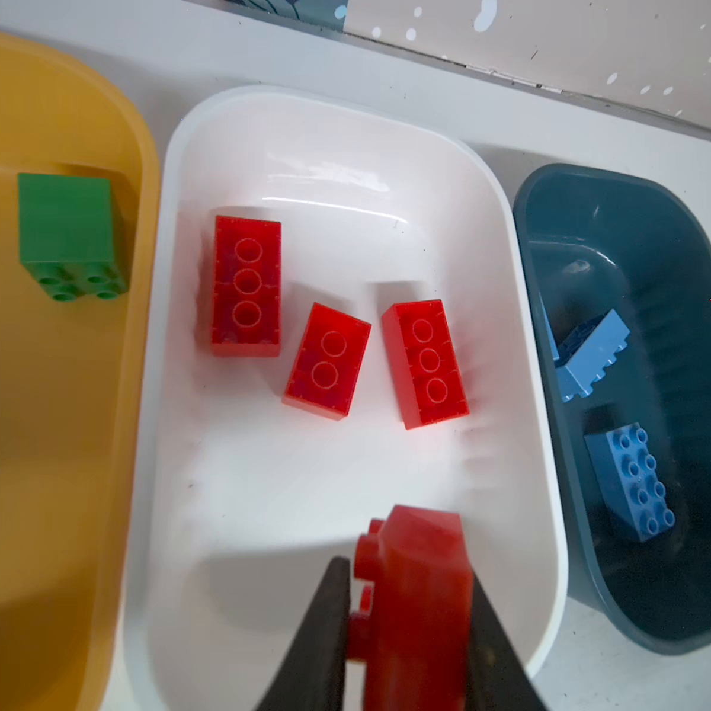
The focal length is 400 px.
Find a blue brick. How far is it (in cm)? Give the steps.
Pixel: (642, 514)
Edge pixels: (602, 492), (656, 474)
Apparent size = √((656 - 602)² + (492 - 474)²) = 57 px
Real size ≈ 3.7 cm
Distance = focal length × real size / apparent size = 400 × 3.7 / 57 = 26.0 cm
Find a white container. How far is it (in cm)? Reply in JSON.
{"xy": [263, 484], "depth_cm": 19.4}
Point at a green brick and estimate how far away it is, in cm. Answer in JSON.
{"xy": [73, 260], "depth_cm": 16.3}
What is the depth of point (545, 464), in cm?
18.0
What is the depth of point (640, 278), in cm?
31.2
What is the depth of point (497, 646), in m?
0.063
